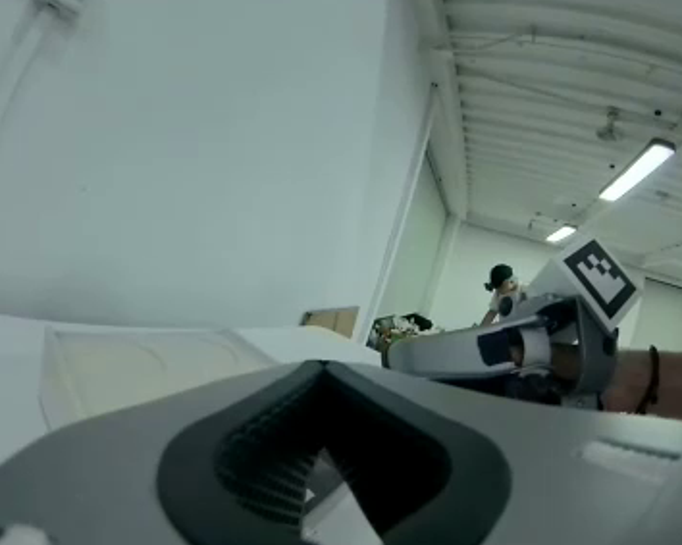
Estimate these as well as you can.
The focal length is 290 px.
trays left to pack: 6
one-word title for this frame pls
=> Workshop
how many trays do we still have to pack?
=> 6 trays left
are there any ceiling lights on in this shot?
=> Yes, the ceiling lights are on.
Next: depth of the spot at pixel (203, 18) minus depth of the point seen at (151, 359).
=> around 138 millimetres
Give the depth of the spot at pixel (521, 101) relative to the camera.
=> around 2012 millimetres
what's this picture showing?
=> A wrist or hand-held gripper view of a white room, with dark ribbed gripper fingers up front, another device with a black-and-white square marker near a person's arm on the right, and someone in a dark cap in the background.
